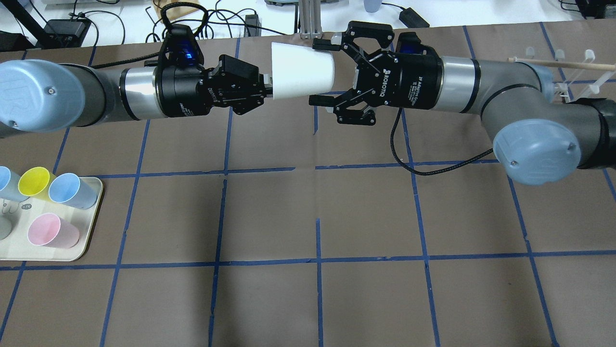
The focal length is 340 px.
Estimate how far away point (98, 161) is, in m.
0.94
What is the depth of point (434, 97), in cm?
45.8
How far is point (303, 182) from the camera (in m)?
0.87
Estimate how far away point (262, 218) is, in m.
0.83
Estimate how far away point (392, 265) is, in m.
0.77
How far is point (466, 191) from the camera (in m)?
0.83
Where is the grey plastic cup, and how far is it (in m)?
(6, 221), 0.852 m
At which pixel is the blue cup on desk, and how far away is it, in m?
(369, 6), 1.191 m
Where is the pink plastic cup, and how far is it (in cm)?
(48, 229), 81.1 cm
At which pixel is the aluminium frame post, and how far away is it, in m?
(310, 10), 0.974 m
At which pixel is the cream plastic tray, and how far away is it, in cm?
(18, 246), 83.5 cm
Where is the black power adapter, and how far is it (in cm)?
(407, 16), 116.8 cm
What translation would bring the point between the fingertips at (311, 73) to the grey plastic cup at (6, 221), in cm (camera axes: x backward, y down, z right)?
-36.9, 26.6, -76.9
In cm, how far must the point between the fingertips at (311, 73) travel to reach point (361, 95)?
7.9
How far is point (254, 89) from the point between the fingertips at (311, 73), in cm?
8.5
